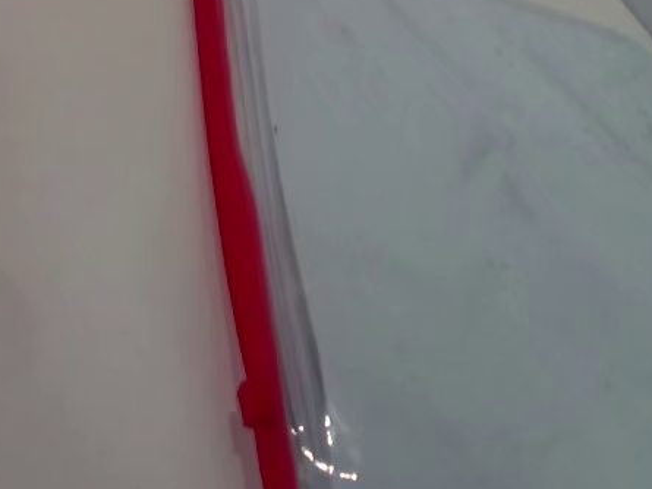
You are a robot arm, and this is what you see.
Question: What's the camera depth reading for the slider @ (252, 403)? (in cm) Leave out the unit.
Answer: 22.2

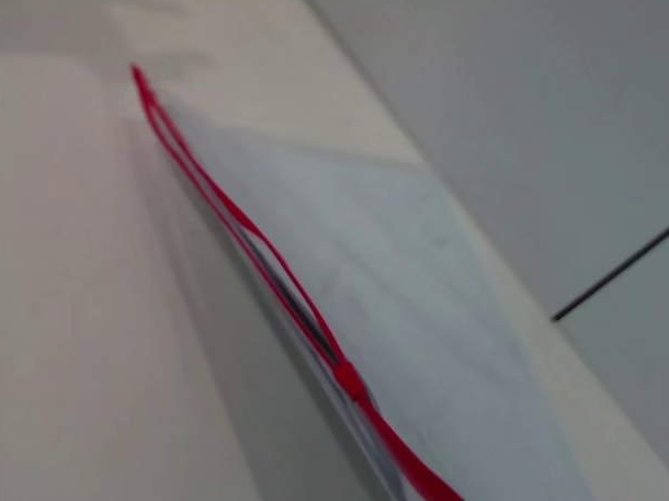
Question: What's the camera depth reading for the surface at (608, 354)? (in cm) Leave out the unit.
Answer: 42.4

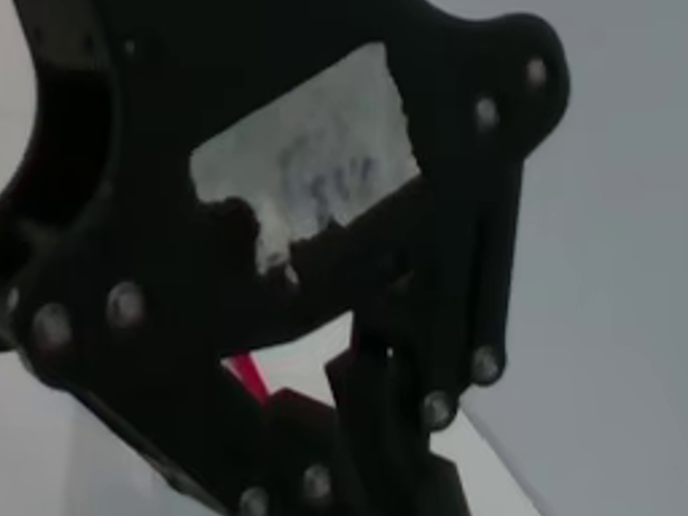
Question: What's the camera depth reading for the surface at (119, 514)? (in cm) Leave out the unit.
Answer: 44.9

